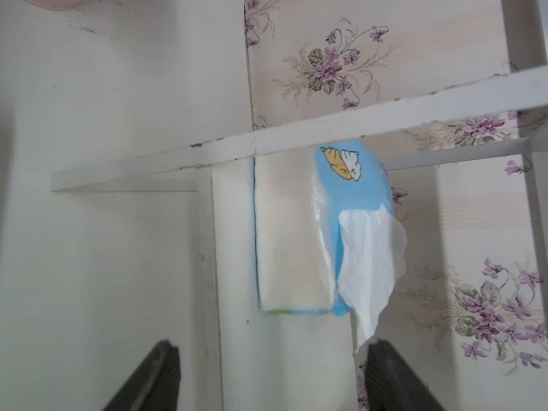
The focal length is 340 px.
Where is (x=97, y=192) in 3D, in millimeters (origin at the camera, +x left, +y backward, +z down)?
(156, -294, -11)

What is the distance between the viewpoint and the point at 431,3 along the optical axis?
0.420 m

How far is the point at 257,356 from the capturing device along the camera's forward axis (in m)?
0.207

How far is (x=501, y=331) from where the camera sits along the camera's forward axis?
425 millimetres

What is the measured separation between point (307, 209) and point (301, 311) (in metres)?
0.052

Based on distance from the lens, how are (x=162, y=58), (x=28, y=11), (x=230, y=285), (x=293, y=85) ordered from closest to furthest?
(x=230, y=285) → (x=28, y=11) → (x=162, y=58) → (x=293, y=85)

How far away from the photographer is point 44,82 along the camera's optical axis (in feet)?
0.840

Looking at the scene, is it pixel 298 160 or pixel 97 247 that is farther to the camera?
pixel 97 247

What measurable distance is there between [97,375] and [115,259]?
3.43 inches

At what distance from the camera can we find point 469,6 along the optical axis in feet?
1.314

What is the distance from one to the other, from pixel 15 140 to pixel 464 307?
0.499 metres

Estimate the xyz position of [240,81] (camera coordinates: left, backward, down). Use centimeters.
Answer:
(5.1, -49.7, -17.7)

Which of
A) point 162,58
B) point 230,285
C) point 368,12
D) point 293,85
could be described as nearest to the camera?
point 230,285

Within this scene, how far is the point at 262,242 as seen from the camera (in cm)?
20.3

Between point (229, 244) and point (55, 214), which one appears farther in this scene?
point (55, 214)

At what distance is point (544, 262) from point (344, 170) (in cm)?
33.3

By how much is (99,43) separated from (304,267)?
0.272m

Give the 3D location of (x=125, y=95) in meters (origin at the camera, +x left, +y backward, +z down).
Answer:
(0.147, -0.321, -0.102)

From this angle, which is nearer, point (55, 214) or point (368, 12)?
point (55, 214)

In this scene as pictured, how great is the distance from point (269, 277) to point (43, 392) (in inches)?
7.72

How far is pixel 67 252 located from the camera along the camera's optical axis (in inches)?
10.71

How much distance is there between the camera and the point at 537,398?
415 mm

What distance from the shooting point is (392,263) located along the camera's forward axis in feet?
0.822
